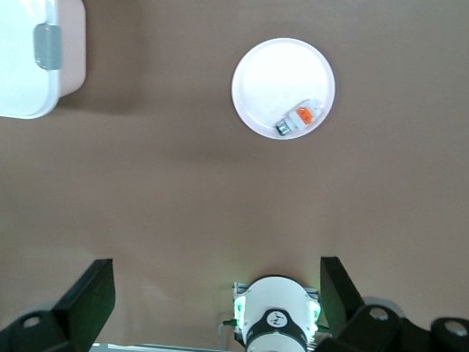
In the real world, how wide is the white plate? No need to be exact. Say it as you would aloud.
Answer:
one hundred eighty-three millimetres
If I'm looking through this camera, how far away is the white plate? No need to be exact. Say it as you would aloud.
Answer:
six hundred thirty-six millimetres
